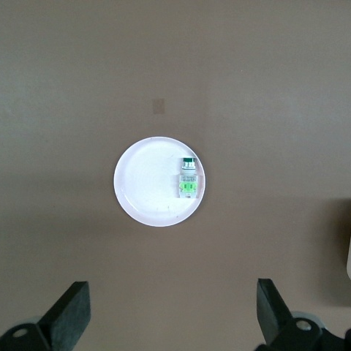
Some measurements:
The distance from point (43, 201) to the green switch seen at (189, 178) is 12.1 inches.
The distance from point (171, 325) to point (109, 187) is 13.4 inches.
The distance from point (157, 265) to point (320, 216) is 14.7 inches.
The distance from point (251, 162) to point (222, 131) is 3.5 inches.
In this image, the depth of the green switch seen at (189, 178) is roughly 22.2 inches.
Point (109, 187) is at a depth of 23.5 inches.
